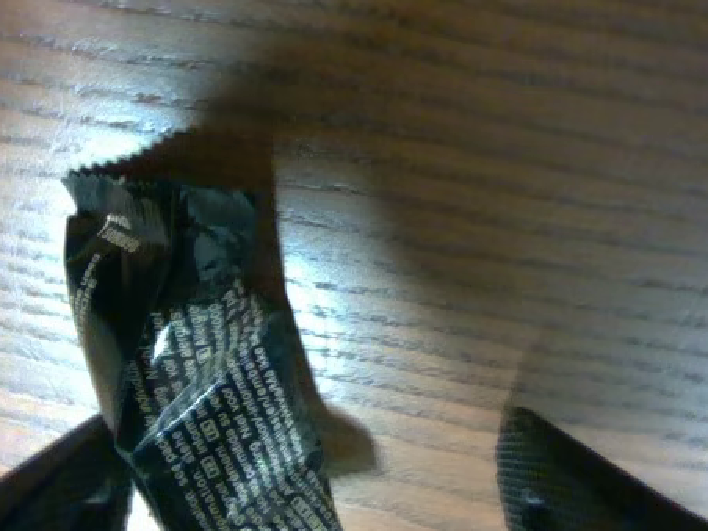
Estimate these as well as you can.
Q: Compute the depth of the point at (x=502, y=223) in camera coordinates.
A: Close to 0.081 metres.
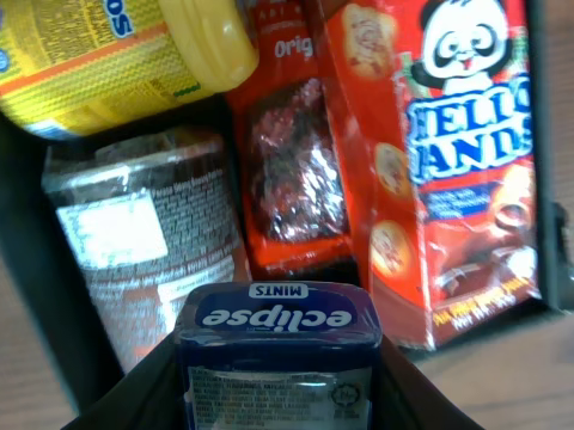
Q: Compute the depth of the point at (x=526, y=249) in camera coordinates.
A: Close to 0.150 metres.
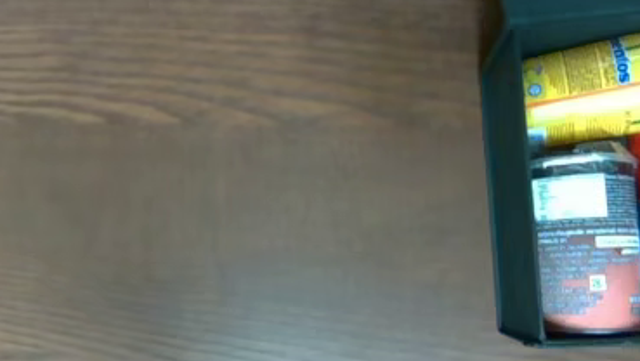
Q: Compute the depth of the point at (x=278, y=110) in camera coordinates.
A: Close to 0.423 metres.
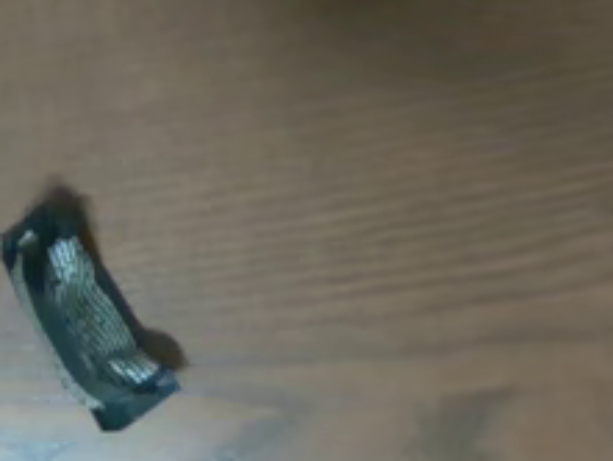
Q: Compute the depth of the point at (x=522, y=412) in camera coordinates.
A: Close to 0.339 metres.
